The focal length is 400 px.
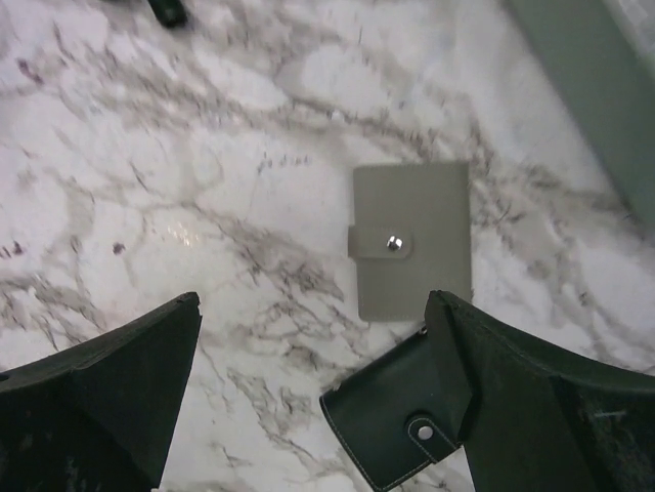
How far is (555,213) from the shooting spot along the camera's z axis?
0.910 feet

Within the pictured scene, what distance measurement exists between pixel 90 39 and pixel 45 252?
0.16m

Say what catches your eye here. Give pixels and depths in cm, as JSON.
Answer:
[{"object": "dark snap-closed pouch", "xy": [394, 410], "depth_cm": 26.6}, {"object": "grey snap-closed wallet", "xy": [411, 221], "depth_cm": 26.7}]

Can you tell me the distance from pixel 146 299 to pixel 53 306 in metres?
0.07

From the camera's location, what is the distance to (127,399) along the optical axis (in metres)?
0.10

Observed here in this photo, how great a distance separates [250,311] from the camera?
29.2 cm

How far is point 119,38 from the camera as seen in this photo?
0.29 m

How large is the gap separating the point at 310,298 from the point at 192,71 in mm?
184

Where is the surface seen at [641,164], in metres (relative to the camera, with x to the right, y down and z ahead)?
(0.180, -0.049, 0.230)

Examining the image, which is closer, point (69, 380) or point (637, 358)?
point (69, 380)

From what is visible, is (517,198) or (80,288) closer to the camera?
(517,198)

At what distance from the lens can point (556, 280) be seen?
0.917 feet

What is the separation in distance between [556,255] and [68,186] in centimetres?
35.8

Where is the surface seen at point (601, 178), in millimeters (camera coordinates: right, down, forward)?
(187, -49, 275)

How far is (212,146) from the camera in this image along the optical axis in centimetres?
28.8

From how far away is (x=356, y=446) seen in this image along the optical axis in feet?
0.88

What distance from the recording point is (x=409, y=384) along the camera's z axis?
0.27 metres
